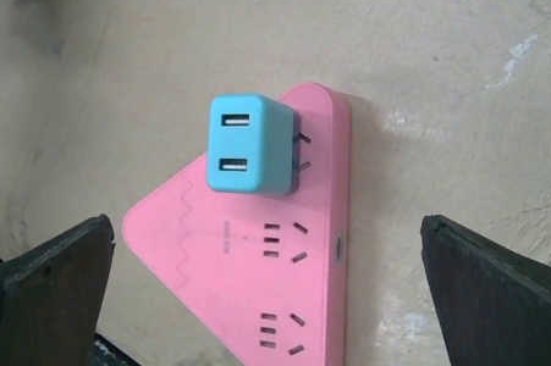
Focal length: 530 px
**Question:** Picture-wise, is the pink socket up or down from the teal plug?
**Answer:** Down

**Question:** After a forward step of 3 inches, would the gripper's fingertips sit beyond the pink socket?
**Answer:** Yes

